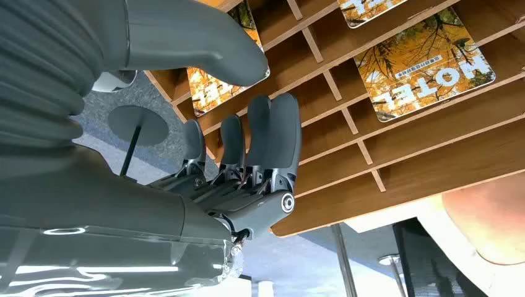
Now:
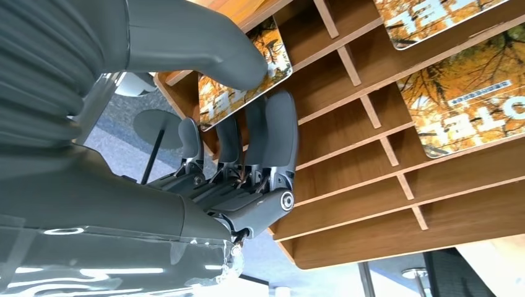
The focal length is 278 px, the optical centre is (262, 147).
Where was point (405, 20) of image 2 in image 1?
[356, 3]
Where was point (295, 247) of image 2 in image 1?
hidden
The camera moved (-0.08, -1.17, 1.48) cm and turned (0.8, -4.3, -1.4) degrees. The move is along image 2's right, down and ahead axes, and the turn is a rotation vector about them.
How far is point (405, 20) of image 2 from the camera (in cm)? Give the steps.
Match in image 1: (356, 3)
Lens distortion: small
Corrected for the turn = (356, 3) rotated by (-0.8, 4.3, 1.4) degrees = (383, 6)
Shift in x = 383 − 405 = -22 px
Pixels from centre = 383 − 262 = 121 px
Depth = (focal length × move right − pixels from centre × move ahead) / shift = (278 × (-0.08) − 121 × 1.48) / (-22) = (-22.24 − 179.08) / (-22) = -201.32 / (-22) = 9.2 cm
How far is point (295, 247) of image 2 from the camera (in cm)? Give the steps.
Match in image 1: hidden, so can't triangulate
Estimated depth ≈ 17.6 cm
